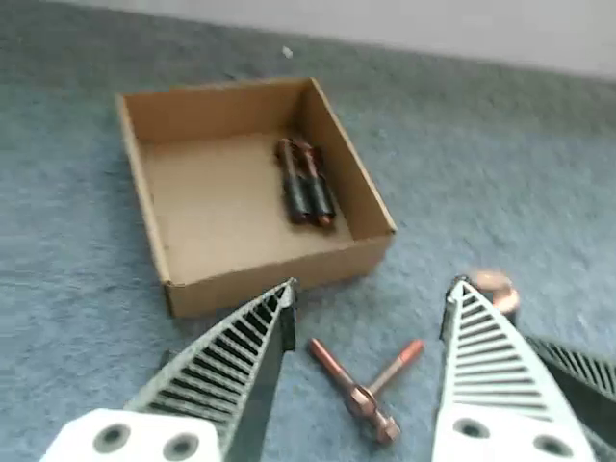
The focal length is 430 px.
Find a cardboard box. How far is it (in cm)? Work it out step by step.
Location: (225, 243)
Endpoints: (142, 209), (357, 156)
Span in the image = √((357 - 142)² + (209 - 156)²) = 221 px
Actual span ≈ 15.3 cm
Depth = focal length · actual span / span in the image = 430 · 15.3 / 221 = 29.8 cm
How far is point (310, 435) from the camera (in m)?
0.257
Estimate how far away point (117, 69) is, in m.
0.397
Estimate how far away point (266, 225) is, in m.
0.333
